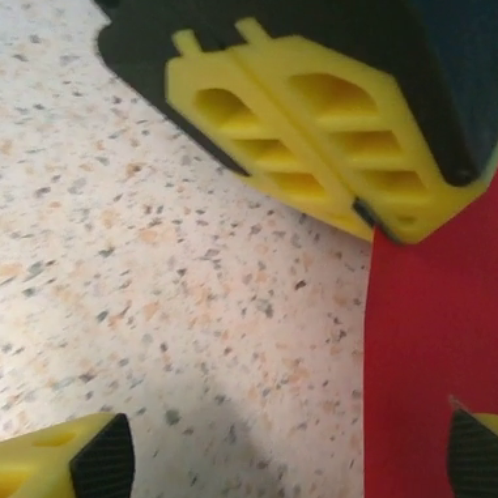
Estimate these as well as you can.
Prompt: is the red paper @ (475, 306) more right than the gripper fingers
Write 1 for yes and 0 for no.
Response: 1

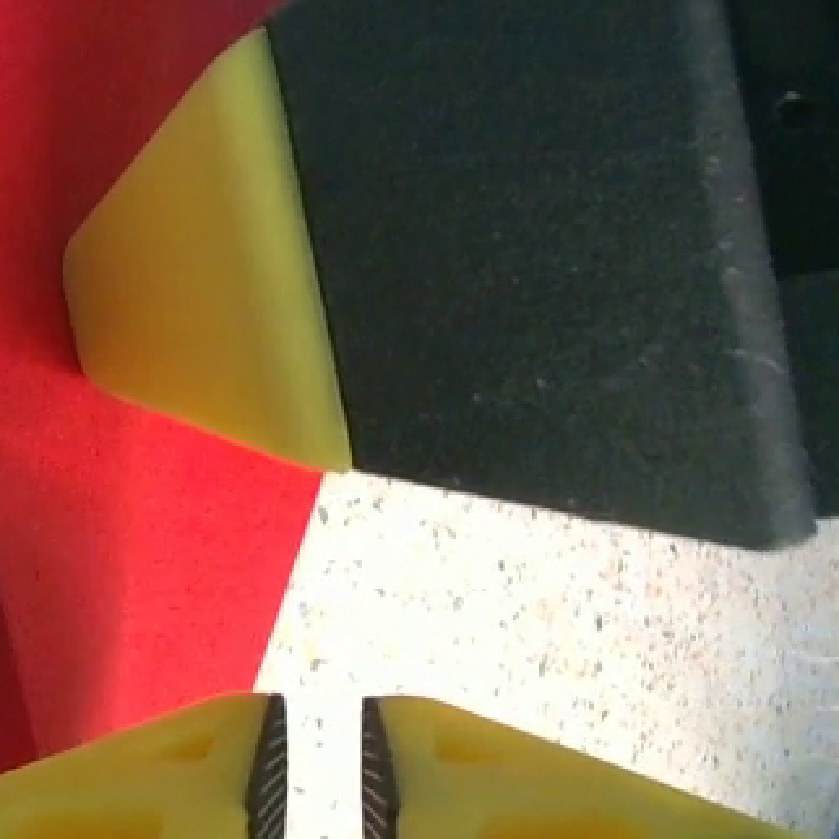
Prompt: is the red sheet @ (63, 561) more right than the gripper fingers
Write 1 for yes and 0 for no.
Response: 0

